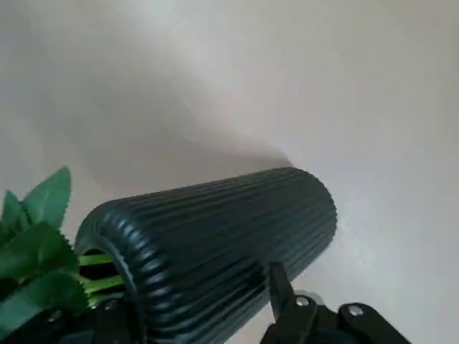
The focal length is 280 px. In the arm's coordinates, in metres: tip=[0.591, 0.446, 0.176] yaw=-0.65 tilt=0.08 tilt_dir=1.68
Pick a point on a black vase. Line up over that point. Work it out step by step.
Black vase: at (229, 244)
Where the gripper would land: (215, 270)
Gap right in the image ~ 0.009 m
Gap up in the image ~ 0.022 m
Image right, in the arm's axes = (cos(yaw), sin(yaw)) = (cos(-0.65), sin(-0.65)) = (0.796, -0.605)
Image up, in the arm's axes = (-sin(yaw), cos(yaw)) = (0.605, 0.796)
Move = gap right * image right + gap up * image up = 0.009 * (0.796, -0.605) + 0.022 * (0.605, 0.796) = (0.020, 0.012) m
Goal = tip + move = (0.591, 0.446) + (0.020, 0.012) = (0.611, 0.458) m
Distance to move = sqrt(0.020**2 + 0.012**2) = 0.023 m
Lined up before the move (within 0.02 m)? 0.023 >= 0.02, so no
